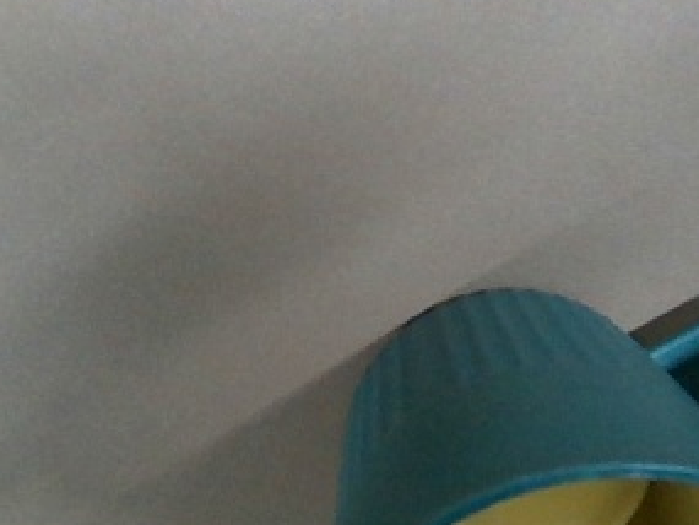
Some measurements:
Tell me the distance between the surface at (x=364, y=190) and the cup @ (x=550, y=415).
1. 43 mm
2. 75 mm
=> 2
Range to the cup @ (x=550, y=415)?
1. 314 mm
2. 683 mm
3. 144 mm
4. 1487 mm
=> 3
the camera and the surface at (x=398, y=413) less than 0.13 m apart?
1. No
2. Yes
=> 1
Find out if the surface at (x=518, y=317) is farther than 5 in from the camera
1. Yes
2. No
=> 1
